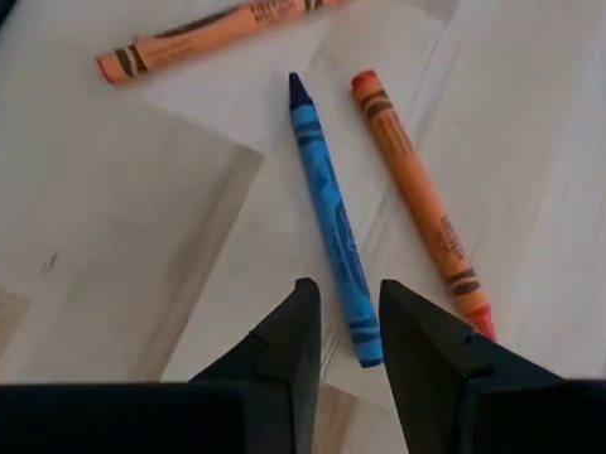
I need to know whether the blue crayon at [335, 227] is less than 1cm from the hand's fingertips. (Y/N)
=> N
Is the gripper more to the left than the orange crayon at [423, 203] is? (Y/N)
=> Y
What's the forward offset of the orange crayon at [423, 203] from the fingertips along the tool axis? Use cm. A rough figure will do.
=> 2
